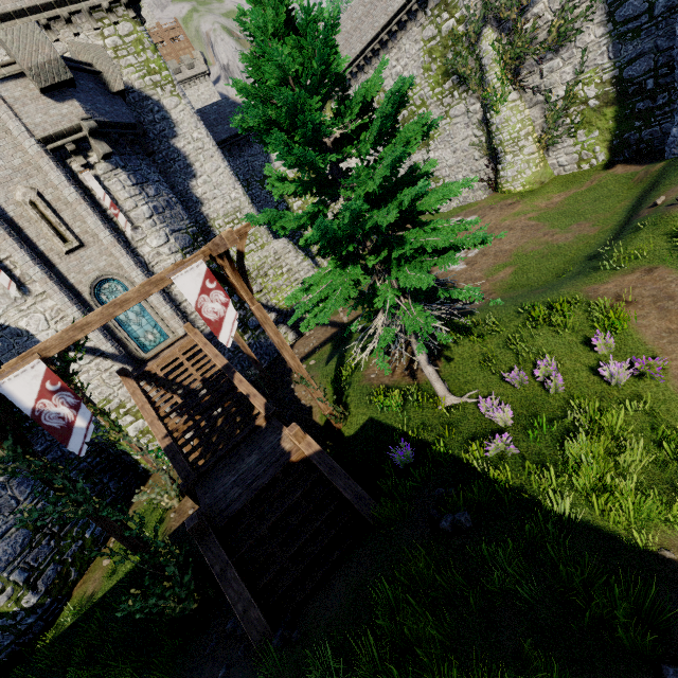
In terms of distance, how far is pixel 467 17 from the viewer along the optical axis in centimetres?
2036

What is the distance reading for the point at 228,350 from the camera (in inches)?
722

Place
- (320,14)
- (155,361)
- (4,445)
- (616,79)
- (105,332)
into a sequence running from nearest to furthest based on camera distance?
(320,14)
(4,445)
(155,361)
(105,332)
(616,79)

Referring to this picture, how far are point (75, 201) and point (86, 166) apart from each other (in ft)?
5.79

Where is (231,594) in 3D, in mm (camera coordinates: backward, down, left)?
(-6824, 5150, 2165)

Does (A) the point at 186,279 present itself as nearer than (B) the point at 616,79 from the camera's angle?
Yes

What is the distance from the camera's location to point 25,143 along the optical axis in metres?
13.1

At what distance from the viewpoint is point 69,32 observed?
16.3 meters

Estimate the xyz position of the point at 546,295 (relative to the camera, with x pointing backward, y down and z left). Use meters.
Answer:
(-11.67, -1.51, -7.13)

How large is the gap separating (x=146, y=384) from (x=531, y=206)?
22.9 metres

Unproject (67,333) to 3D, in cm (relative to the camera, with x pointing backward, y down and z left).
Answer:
(-711, -12, 570)

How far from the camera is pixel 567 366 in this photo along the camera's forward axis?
9023mm

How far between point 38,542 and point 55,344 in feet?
35.1

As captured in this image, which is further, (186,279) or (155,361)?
(155,361)

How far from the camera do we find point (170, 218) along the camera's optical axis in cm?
1700

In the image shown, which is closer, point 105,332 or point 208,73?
point 105,332

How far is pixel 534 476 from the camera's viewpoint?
261 inches

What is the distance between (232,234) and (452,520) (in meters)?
6.98

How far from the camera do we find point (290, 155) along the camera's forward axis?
6484mm

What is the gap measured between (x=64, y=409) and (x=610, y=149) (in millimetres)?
27337

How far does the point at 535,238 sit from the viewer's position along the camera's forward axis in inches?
694

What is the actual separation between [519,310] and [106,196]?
1739 cm

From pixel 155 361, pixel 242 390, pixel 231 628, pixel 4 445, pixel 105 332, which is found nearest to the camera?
pixel 4 445
